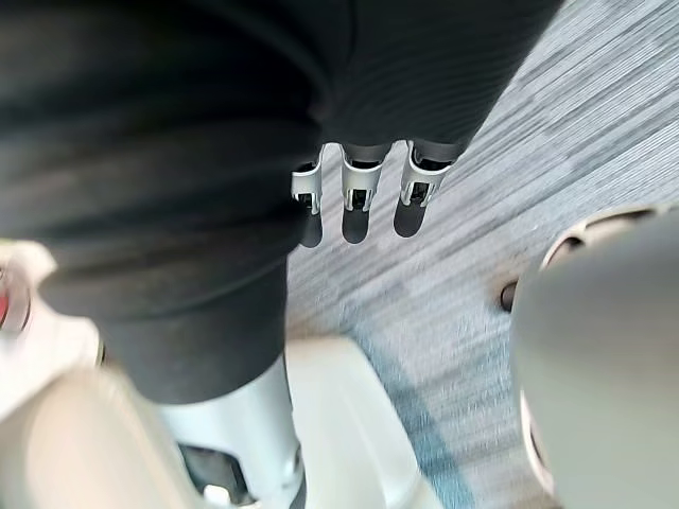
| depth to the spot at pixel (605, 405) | 4.9 inches |
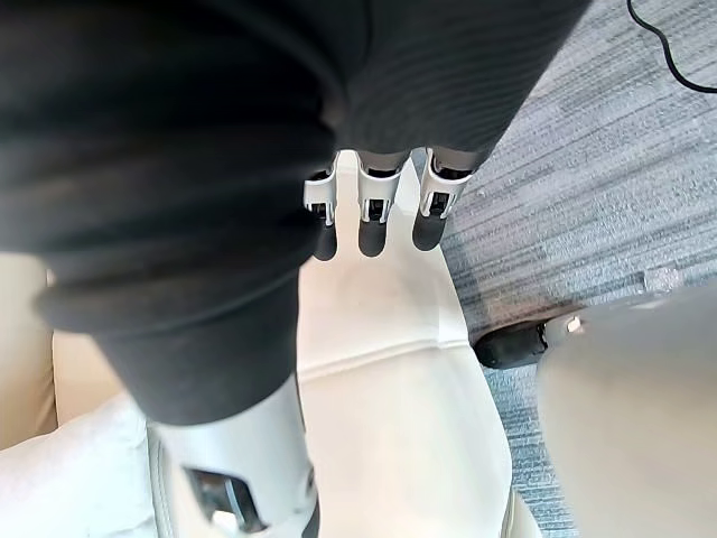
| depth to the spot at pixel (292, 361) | 2.8 inches |
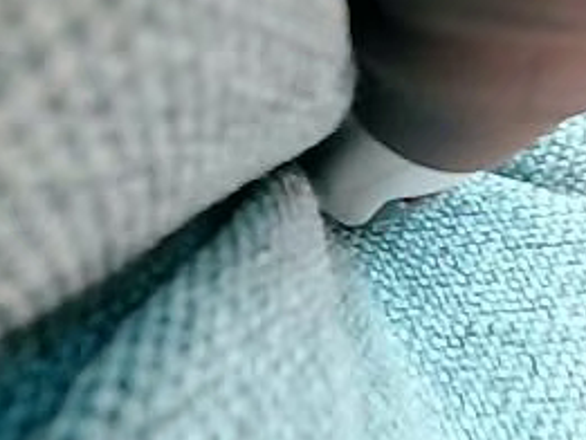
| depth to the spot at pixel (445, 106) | 2.8 inches |
